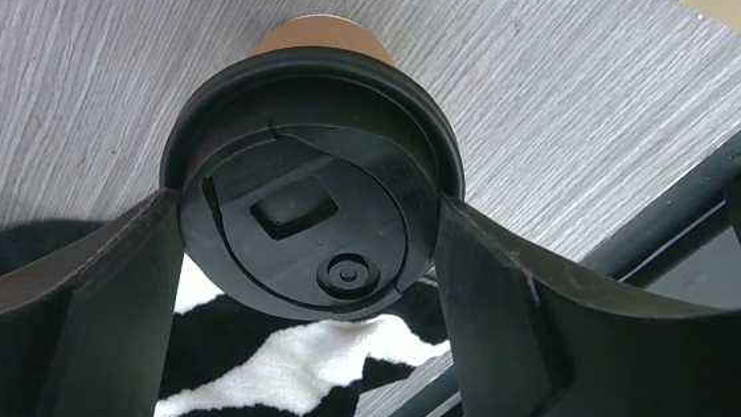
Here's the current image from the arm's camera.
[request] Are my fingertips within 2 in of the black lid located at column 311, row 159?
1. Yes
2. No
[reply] 1. Yes
